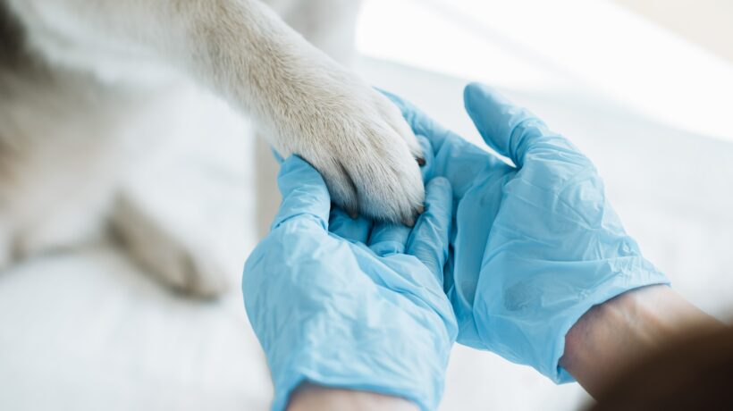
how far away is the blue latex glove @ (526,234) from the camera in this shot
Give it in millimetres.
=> 509 mm
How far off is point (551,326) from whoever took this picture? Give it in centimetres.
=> 47.7 cm
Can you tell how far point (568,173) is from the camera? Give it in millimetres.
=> 517 mm
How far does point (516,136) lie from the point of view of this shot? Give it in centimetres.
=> 55.9 cm
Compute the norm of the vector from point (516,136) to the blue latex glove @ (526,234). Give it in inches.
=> 2.9 in
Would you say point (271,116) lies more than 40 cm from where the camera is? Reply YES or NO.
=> YES
